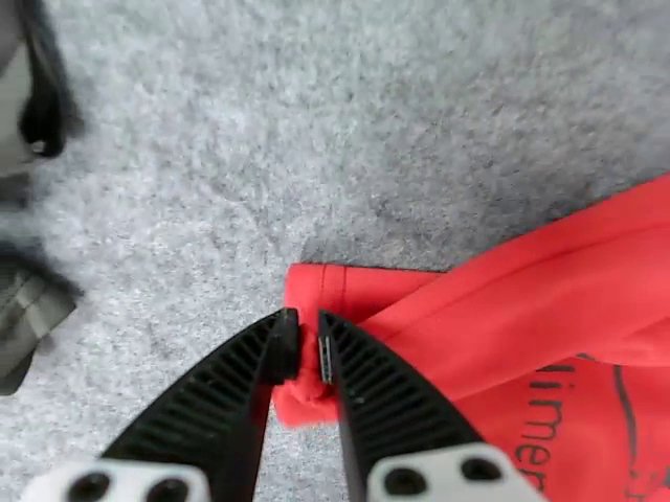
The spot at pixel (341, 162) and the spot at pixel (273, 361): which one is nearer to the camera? I'd say the spot at pixel (273, 361).
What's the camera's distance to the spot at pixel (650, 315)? I'd say 13.8 cm.
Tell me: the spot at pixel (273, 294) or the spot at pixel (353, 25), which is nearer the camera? It's the spot at pixel (353, 25).
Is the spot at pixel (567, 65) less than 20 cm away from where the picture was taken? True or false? True.
